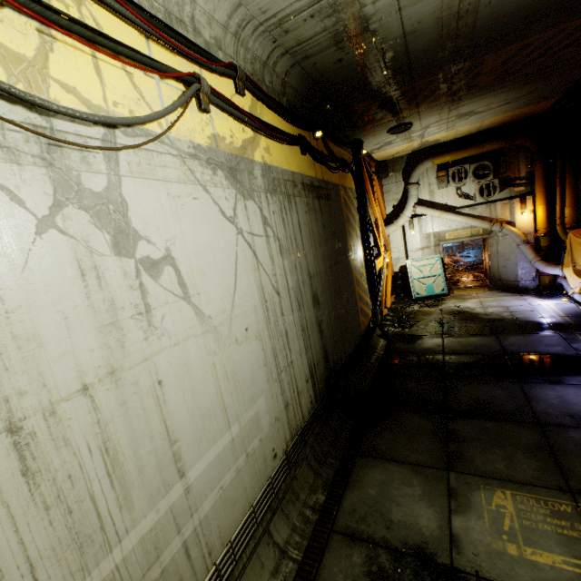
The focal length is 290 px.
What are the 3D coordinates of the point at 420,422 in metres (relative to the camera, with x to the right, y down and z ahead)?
(2.65, 2.69, 5.92)

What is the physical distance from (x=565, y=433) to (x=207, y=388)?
19.9 ft

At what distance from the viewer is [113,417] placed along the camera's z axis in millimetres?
2283

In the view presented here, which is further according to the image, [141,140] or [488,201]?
[488,201]

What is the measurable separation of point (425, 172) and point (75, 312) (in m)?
15.7

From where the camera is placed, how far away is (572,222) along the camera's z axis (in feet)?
38.0

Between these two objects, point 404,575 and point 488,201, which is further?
point 488,201

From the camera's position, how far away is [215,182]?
3602mm

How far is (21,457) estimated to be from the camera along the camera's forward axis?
1.79 meters

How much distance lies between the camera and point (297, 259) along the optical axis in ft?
17.8

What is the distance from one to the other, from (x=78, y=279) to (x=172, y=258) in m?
0.89

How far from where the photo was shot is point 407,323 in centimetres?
1159

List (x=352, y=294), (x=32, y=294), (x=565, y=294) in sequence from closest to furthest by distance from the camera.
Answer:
1. (x=32, y=294)
2. (x=352, y=294)
3. (x=565, y=294)

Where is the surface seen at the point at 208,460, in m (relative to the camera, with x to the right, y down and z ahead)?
(-0.88, 1.82, 3.10)

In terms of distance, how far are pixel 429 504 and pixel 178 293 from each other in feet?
15.0

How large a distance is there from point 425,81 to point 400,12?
117 inches

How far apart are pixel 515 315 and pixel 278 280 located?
10.0 m

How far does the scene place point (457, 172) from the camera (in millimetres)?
13219

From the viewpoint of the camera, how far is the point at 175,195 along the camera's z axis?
3031 millimetres

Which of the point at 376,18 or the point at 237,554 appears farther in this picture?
the point at 376,18

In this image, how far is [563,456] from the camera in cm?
457

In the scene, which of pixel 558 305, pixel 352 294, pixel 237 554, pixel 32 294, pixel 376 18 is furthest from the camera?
pixel 558 305

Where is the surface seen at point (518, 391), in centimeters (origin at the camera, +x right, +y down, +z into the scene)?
(494, 219, 628)
